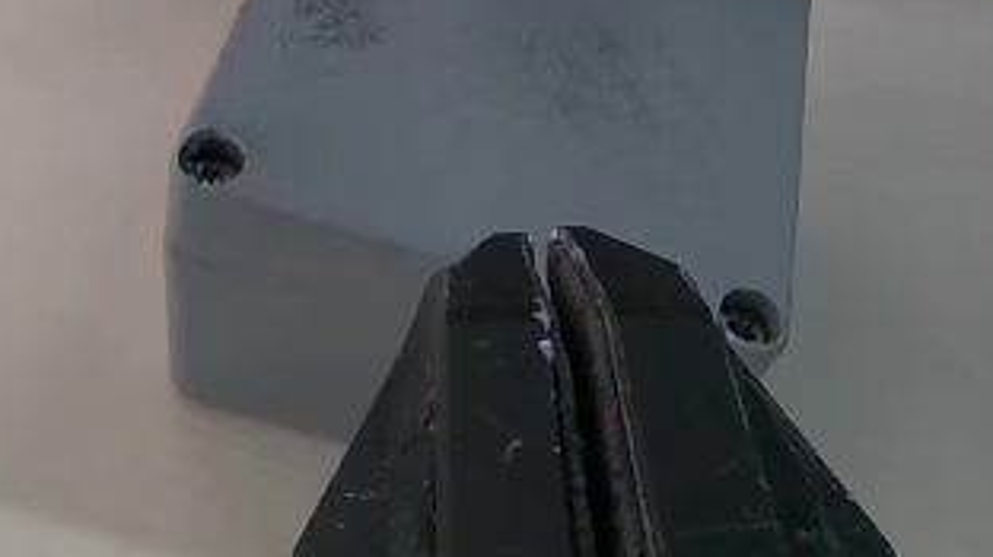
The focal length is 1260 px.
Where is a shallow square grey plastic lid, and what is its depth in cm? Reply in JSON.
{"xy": [501, 33], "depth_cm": 15.2}
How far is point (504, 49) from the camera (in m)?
0.151
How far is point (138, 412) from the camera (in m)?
0.163
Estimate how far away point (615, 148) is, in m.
0.146
